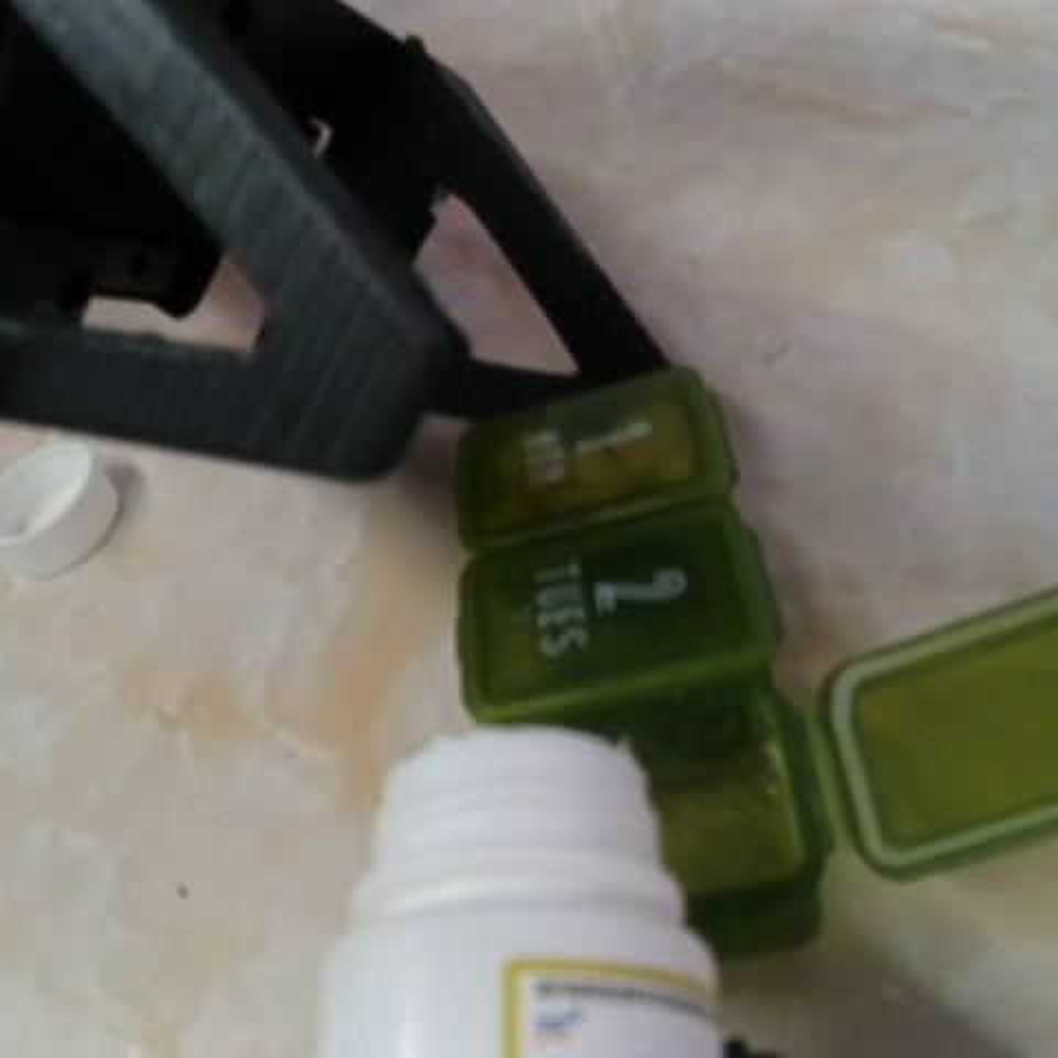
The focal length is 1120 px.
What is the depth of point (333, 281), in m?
0.09
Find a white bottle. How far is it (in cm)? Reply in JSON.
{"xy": [519, 931], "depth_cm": 7.8}
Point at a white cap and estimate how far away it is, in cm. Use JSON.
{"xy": [49, 512], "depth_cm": 23.9}
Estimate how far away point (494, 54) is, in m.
0.34
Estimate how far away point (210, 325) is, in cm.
27.5
